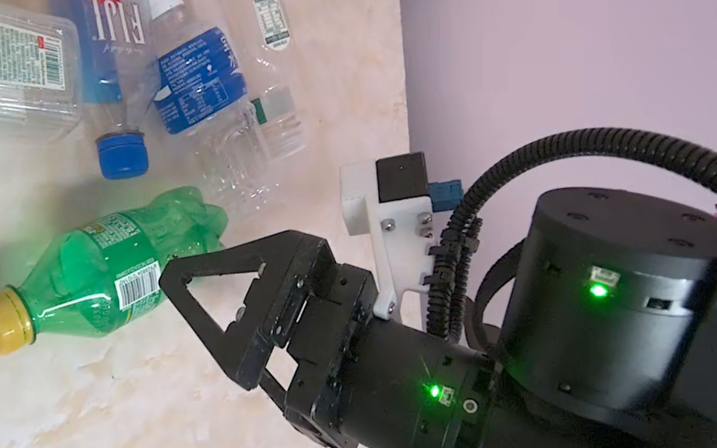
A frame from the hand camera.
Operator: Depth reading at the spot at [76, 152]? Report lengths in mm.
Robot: I'd say 311 mm.
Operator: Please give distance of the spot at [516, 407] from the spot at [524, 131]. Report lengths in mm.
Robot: approx 495 mm
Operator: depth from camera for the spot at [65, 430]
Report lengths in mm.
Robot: It's about 282 mm away.
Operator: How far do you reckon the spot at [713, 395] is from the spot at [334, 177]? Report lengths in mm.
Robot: Straight line: 389 mm.
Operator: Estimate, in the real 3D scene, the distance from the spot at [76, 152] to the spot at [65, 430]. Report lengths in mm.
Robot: Straight line: 167 mm.
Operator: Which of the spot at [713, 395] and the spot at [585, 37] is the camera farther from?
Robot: My answer is the spot at [585, 37].
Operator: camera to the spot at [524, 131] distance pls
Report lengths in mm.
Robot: It's roughly 675 mm from the lens.
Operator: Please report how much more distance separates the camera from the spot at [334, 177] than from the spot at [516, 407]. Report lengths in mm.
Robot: The spot at [334, 177] is 322 mm farther back.
